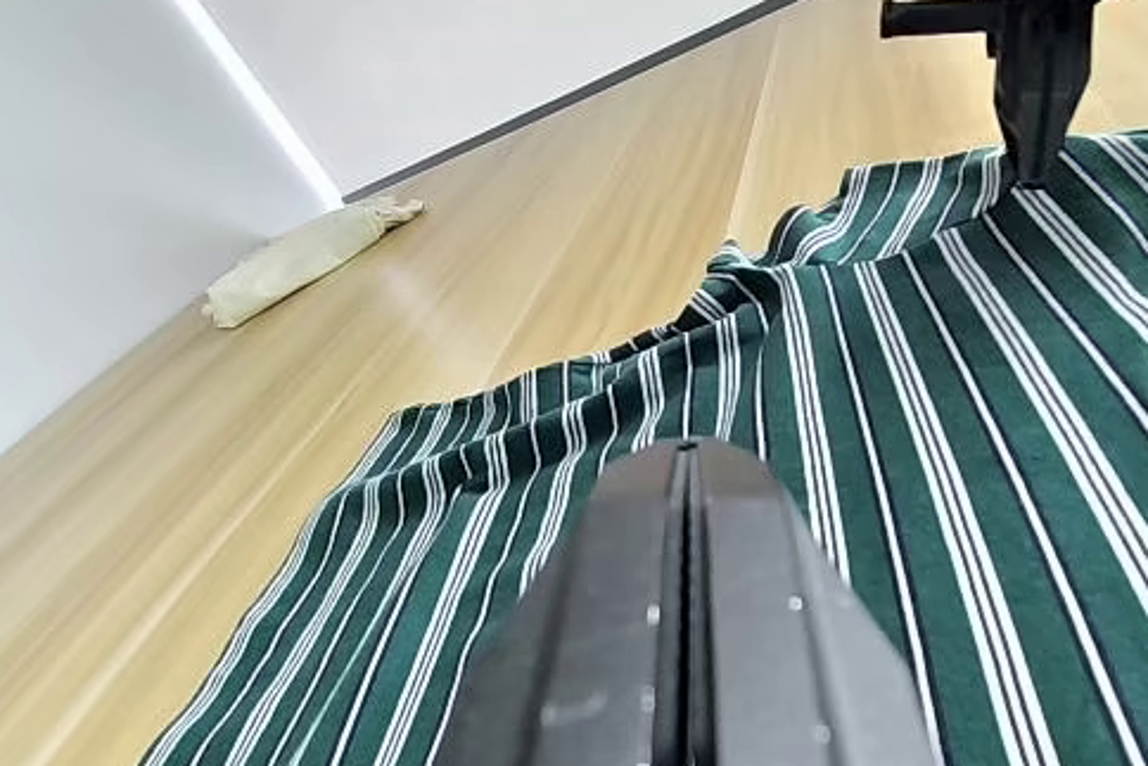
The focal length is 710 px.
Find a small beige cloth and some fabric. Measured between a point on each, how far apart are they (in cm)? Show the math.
Small beige cloth: at (335, 238), depth ≈ 69.2 cm
Fabric: at (1094, 423), depth ≈ 20.1 cm
Gap across the image ≈ 46.6 cm
Depth gap = 69.2 − 20.1 = 49.1 cm
Distance = √(gap across the image² + depth gap²) = √(46.6² + 49.1²) = 67.7 cm
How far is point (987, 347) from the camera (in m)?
0.241
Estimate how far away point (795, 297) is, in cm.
30.8
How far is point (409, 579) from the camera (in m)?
0.279
